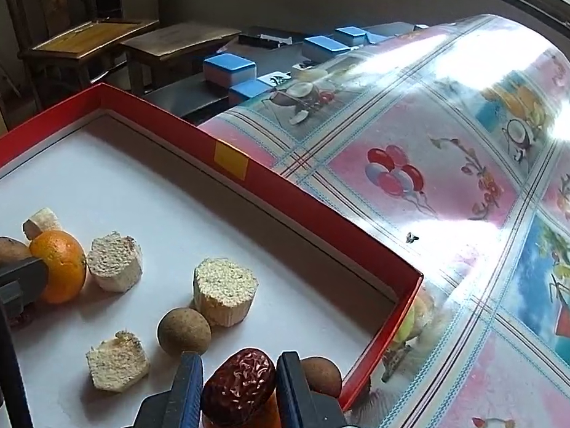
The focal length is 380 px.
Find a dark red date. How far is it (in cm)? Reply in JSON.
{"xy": [245, 380], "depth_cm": 11.3}
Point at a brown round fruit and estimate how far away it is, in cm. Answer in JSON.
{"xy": [183, 331], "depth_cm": 15.4}
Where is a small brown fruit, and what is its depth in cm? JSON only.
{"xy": [2, 252], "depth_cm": 13.9}
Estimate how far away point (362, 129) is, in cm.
25.2
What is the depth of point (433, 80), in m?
0.269
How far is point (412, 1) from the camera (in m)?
0.897
